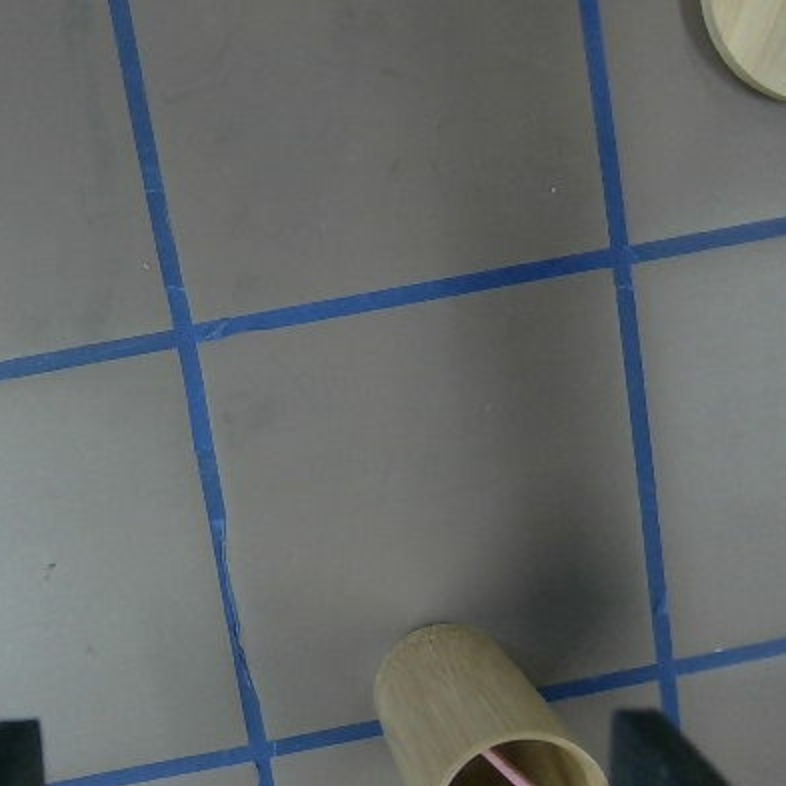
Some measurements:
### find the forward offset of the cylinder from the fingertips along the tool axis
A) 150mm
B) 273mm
B) 273mm

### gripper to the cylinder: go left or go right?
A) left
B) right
B) right

